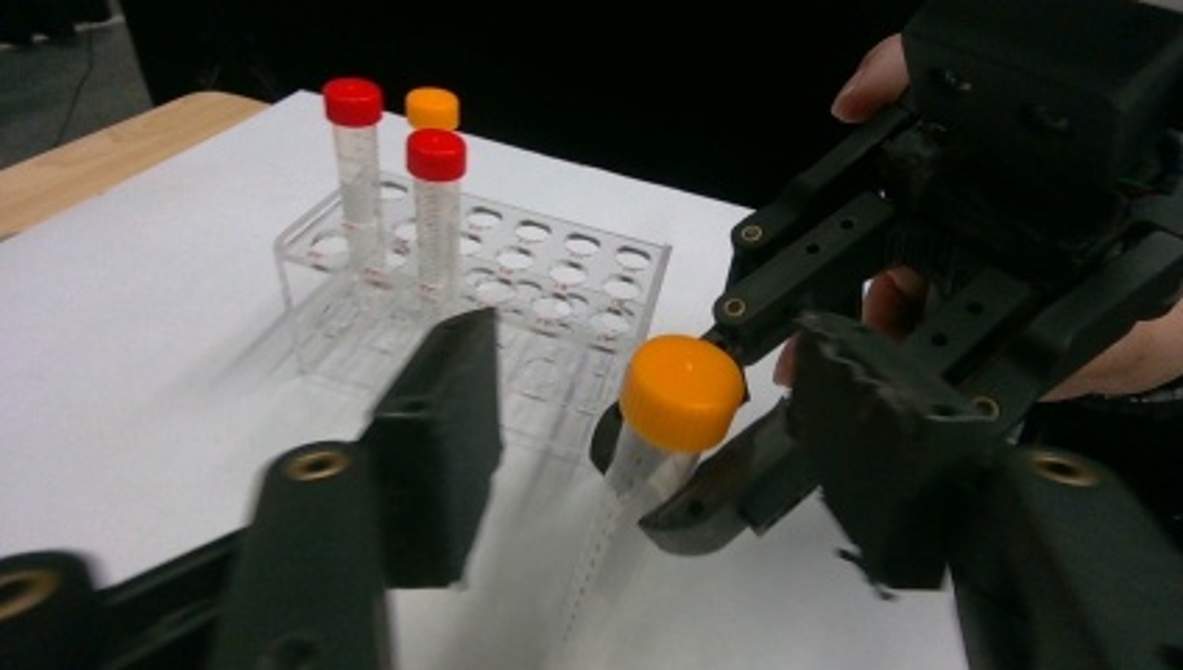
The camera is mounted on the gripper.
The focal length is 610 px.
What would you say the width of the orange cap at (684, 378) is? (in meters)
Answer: 0.020 meters
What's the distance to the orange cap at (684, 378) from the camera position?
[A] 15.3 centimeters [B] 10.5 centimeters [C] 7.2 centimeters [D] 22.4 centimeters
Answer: [B] 10.5 centimeters
